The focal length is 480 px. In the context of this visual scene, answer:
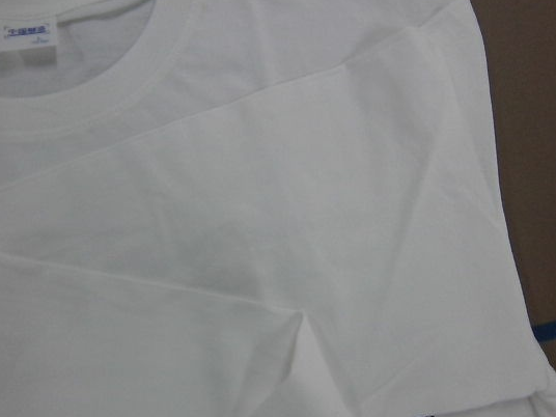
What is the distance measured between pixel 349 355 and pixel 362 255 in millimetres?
54

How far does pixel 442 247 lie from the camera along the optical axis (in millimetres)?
278

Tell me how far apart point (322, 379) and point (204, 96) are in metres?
0.169

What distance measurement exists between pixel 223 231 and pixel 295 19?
142 millimetres

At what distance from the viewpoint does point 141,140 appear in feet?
0.876

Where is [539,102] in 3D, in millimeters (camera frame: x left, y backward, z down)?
(-175, -314, -71)

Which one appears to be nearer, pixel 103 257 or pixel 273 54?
pixel 103 257

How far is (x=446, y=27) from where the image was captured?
0.314m

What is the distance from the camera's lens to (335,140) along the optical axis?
0.933 feet

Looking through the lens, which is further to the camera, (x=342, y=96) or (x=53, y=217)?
(x=342, y=96)

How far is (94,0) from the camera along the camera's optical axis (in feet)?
0.919

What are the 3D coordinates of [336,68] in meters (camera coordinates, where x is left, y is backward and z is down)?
(-0.036, -0.295, -0.087)

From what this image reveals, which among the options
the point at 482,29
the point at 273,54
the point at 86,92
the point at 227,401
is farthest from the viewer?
the point at 482,29

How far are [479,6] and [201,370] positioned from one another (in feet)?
0.964

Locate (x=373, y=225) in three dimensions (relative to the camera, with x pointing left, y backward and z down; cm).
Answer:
(-5.5, -27.6, 1.0)

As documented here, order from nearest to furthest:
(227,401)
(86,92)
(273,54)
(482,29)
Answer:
(227,401) < (86,92) < (273,54) < (482,29)

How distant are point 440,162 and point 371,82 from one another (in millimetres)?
65

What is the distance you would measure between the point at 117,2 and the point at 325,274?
19.9 cm

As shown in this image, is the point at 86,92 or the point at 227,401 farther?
the point at 86,92

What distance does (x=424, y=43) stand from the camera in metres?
0.306

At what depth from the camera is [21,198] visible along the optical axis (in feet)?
0.822

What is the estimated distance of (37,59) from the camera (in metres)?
0.268

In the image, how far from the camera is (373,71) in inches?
11.71
